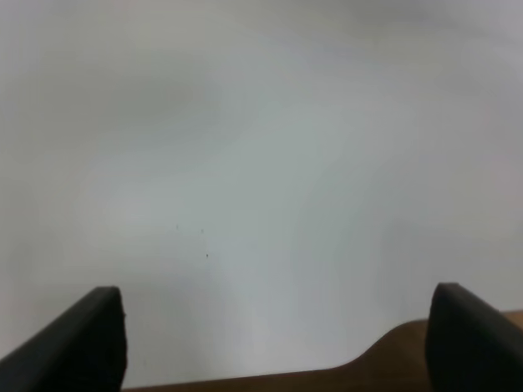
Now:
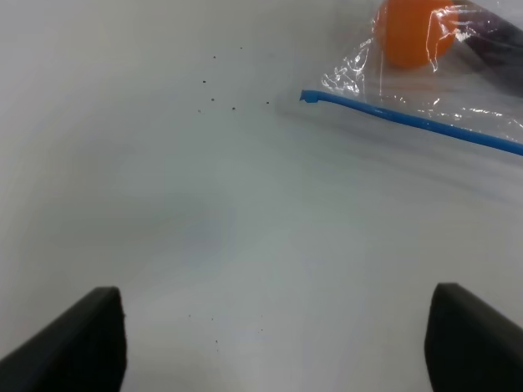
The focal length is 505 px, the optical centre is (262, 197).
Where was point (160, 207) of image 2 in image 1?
[138, 98]
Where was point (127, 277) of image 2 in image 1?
[105, 180]
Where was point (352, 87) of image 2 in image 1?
out of view
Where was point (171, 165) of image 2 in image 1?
[149, 45]
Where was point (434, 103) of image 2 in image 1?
out of view
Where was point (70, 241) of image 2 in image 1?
[37, 138]
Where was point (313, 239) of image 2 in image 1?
[314, 137]
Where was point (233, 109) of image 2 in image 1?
out of view
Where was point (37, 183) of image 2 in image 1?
out of view
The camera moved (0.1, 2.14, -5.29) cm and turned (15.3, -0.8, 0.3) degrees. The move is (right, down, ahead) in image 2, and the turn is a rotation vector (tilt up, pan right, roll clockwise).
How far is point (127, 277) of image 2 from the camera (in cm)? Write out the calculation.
In image 1: (105, 180)
Lens distortion: small
With the camera's turn undone = (105, 180) rotated by (-15.3, 0.8, -0.3) degrees = (109, 318)
Shift in y = 318 - 277 = 41 px
Pixels from centre = 318 - 197 = 121 px
Depth = (focal length × move down - pixels from centre × move ahead) / shift = (505 × 2.14 - 121 × (-5.29)) / 41 = (1080.7 - (-640.09)) / 41 = 1720.79 / 41 = 42.0 cm
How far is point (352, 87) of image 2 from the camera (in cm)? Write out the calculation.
In image 1: out of view, so can't triangulate
Depth ≈ 52.3 cm
